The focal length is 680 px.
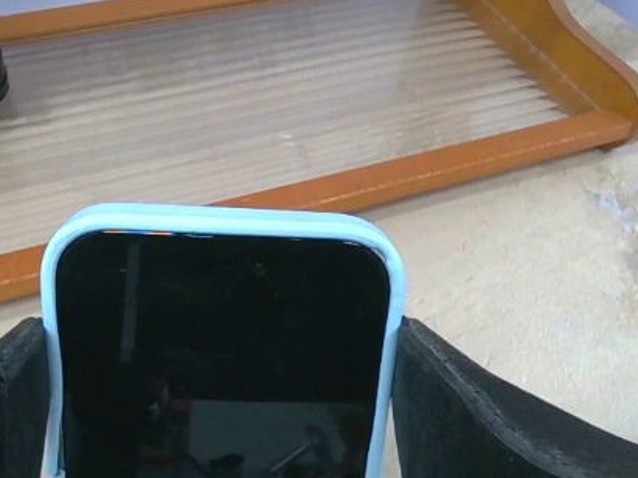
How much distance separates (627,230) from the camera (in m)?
0.363

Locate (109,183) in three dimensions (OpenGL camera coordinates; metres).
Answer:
(-0.102, 0.027, -0.320)

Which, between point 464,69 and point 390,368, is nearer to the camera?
point 390,368

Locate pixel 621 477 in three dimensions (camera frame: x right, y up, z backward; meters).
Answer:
(0.029, -0.023, -0.068)

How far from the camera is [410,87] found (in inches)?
15.99

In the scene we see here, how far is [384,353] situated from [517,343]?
0.175 meters

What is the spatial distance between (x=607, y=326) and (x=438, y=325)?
0.259 feet

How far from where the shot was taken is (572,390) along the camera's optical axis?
0.963ft

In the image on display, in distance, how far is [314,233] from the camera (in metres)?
0.137

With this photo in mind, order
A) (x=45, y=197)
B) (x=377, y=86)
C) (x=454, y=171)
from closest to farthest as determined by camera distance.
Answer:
(x=45, y=197)
(x=454, y=171)
(x=377, y=86)

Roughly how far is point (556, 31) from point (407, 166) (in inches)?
5.73

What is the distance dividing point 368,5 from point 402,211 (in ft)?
0.578

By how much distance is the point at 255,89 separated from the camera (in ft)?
1.260

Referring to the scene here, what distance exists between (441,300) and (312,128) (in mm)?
121

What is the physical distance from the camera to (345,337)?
142 mm

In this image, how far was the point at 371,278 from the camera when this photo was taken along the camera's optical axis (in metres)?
0.140

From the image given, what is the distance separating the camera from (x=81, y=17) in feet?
1.261

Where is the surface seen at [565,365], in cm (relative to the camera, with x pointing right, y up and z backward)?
(10.4, -5.4, -30.1)

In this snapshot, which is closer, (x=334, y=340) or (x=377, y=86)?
(x=334, y=340)

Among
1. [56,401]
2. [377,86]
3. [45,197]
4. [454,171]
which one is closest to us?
[56,401]

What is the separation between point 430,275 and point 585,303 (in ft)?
0.238

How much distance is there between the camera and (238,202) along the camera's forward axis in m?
0.302

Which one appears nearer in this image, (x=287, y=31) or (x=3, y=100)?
(x=3, y=100)
